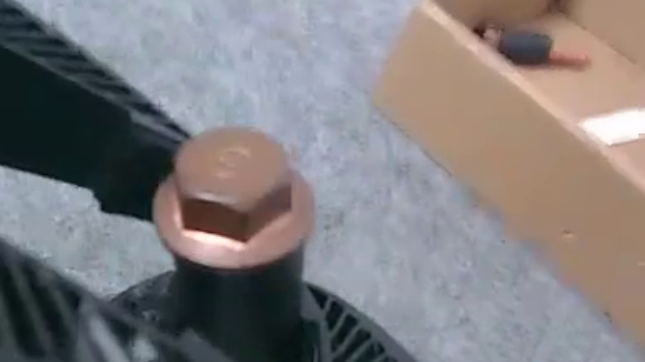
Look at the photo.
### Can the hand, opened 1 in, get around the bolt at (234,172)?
Yes.

